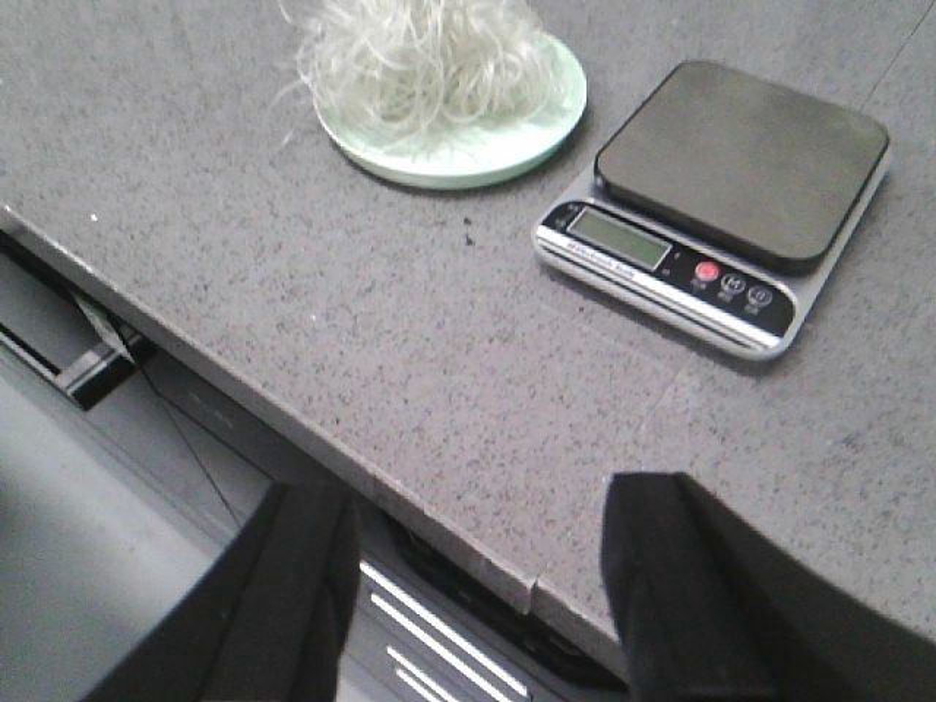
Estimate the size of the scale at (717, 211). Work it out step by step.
Real size ≈ 14.1 cm
Edges: (609, 141), (838, 256)
Size in pixels = √((838 - 609)² + (256 - 141)²) = 256 px
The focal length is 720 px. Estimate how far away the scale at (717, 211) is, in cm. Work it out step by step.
Depth = focal length · real size / size in pixels = 720 · 14.1 / 256 = 39.7 cm
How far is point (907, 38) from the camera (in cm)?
56.2
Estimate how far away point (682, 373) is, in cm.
37.1
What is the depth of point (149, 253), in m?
0.42
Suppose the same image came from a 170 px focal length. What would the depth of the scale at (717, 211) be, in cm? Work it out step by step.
Depth = focal length · real size / size in pixels = 170 · 14.1 / 256 = 9.4 cm
